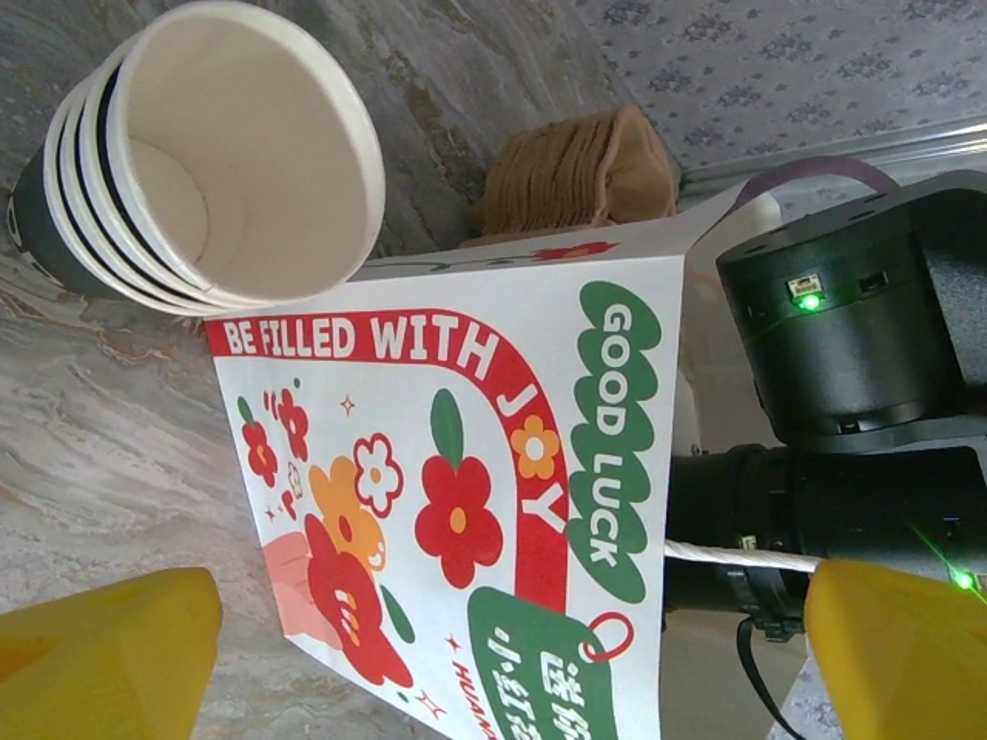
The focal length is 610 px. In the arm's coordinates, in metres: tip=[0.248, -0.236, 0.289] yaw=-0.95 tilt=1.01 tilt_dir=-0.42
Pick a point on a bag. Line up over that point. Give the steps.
Bag: pixel (463, 492)
Where the gripper would land: left of the picture
Gap right in the picture ~ 0.091 m
Gap up in the picture ~ -0.009 m
Picture right, in the arm's axes = (cos(yaw), sin(yaw)) = (cos(-0.95), sin(-0.95)) = (0.582, -0.813)
Picture up, in the arm's axes = (-sin(yaw), cos(yaw)) = (0.813, 0.582)
Move = gap right * picture right + gap up * picture up = 0.091 * (0.582, -0.813) + (-0.009) * (0.813, 0.582) = (0.046, -0.079) m
Goal = tip + move = (0.248, -0.236) + (0.046, -0.079) = (0.294, -0.315) m
Distance to move = sqrt(0.046**2 + (-0.079)**2) = 0.091 m
Already lined up (within 0.02 m)? 0.091 >= 0.02, so no
